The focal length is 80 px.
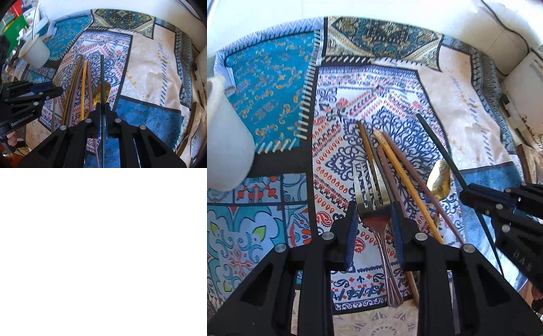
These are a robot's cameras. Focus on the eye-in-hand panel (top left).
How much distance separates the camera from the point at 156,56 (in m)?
0.17

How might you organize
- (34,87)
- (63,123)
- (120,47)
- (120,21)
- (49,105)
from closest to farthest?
(34,87), (63,123), (49,105), (120,47), (120,21)

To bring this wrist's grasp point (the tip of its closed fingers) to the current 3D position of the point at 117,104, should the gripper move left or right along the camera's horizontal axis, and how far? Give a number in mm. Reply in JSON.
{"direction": "right", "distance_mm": 30}

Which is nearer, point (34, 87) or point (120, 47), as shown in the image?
point (34, 87)

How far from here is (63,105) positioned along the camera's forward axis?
0.16 meters

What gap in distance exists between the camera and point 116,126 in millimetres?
72

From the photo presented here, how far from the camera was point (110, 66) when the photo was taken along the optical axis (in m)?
0.17

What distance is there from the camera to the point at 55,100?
0.542 feet

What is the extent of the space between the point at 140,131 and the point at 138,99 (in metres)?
0.10

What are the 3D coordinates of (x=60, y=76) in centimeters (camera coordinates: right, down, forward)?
(-10.4, -2.3, 18.5)

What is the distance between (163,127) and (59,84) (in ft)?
0.87

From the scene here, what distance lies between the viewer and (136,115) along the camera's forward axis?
0.445 feet

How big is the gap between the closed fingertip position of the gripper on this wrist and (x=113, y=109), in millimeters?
28

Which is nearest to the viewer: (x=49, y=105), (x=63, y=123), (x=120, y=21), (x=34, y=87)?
(x=34, y=87)

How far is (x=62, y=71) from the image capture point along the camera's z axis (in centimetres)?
18.9

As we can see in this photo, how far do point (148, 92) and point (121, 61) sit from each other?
0.298 ft

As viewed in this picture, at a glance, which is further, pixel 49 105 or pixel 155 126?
pixel 49 105

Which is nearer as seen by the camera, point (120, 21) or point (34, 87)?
point (34, 87)

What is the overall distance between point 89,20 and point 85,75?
0.27 metres

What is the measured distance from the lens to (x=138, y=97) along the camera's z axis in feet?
0.48

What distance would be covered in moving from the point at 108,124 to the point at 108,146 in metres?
0.09

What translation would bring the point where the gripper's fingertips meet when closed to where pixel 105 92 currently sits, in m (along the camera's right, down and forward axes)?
(0.007, -0.024, 0.016)

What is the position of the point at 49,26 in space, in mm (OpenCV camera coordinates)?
(-252, -286, 246)

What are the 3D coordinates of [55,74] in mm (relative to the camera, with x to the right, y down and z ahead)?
(-126, -30, 190)

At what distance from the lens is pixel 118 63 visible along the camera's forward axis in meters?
0.17

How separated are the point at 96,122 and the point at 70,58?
0.600 feet

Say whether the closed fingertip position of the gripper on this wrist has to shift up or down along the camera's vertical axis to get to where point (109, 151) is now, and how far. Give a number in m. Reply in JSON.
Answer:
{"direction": "down", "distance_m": 0.095}
